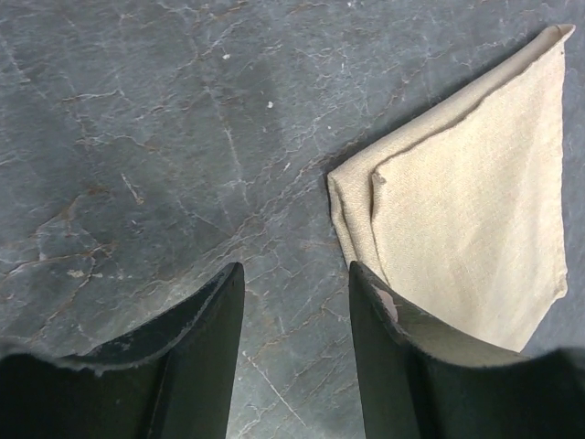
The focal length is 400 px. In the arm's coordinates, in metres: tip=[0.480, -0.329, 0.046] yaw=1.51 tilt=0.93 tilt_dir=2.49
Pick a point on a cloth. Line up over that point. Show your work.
Cloth: pixel (445, 194)
Going straight down, the gripper lands at: (253, 254)
Error right in the picture ≈ 0.135 m
Error up in the picture ≈ 0.019 m
Picture right, in the arm's axes = (cos(yaw), sin(yaw)) = (cos(1.51), sin(1.51)) = (0.061, 0.998)
Picture up, in the arm's axes = (-sin(yaw), cos(yaw)) = (-0.998, 0.061)
Move = error right * picture right + error up * picture up = 0.135 * (0.061, 0.998) + 0.019 * (-0.998, 0.061) = (-0.011, 0.136) m
Target = tip + move = (0.480, -0.329) + (-0.011, 0.136) = (0.469, -0.193) m
Length of the move = sqrt((-0.011)^2 + 0.136^2) = 0.136 m
Lined up already (within 0.02 m)? 0.136 >= 0.02, so no
